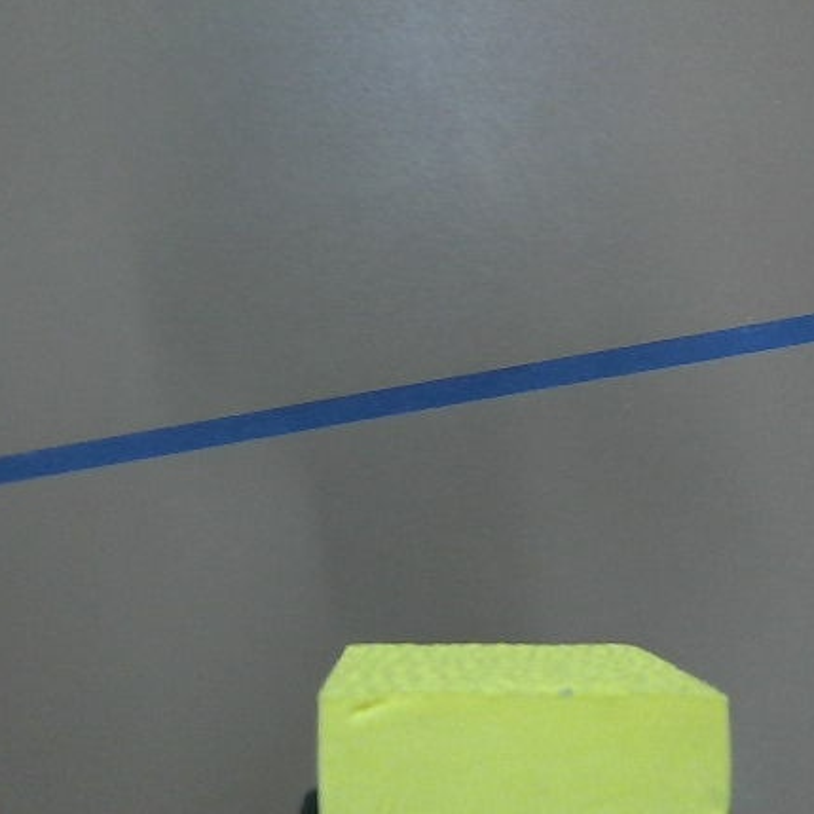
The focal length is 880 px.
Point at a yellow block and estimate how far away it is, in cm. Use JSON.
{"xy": [460, 727], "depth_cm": 12.1}
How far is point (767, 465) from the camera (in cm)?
31.1
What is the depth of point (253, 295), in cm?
33.0
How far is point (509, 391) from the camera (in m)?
0.320
